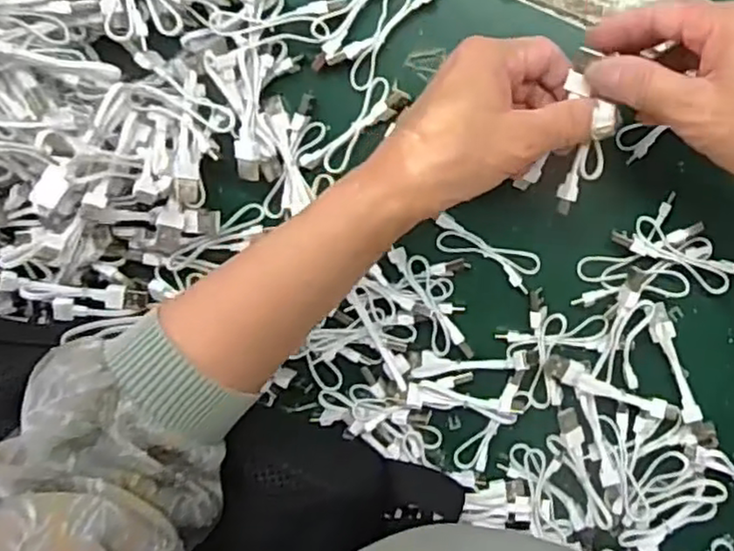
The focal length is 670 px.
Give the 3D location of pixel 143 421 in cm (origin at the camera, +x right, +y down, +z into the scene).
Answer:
(-9.2, 6.3, 31.8)

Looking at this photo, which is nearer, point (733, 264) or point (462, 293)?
point (733, 264)

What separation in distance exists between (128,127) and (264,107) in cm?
7.5

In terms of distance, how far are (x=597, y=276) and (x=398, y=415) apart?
0.147 m

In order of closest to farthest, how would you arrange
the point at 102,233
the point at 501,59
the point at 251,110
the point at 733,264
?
1. the point at 501,59
2. the point at 733,264
3. the point at 251,110
4. the point at 102,233

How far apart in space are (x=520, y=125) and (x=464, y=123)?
0.029m

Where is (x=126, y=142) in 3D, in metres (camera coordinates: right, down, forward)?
(-0.132, -0.076, 0.414)

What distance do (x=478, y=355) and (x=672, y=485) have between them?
0.142 metres

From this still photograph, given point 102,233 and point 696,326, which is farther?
point 102,233

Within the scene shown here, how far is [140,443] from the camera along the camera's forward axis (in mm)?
320

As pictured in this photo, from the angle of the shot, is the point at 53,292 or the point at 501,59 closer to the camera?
the point at 501,59

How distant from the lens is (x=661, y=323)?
37.2 centimetres

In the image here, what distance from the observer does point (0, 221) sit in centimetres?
43.3

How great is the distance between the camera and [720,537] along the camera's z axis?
39.0 centimetres

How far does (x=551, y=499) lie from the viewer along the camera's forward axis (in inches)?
16.29

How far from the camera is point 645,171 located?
365 mm

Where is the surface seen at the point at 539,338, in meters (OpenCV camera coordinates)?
(0.105, 0.037, 0.392)

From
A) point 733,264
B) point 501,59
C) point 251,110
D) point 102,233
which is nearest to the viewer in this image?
point 501,59

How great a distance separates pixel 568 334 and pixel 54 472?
26.4 cm

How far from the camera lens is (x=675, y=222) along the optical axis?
0.370 m

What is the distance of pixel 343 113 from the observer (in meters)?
0.417

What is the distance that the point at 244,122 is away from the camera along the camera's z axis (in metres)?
0.402

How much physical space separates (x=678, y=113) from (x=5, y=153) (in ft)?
1.205
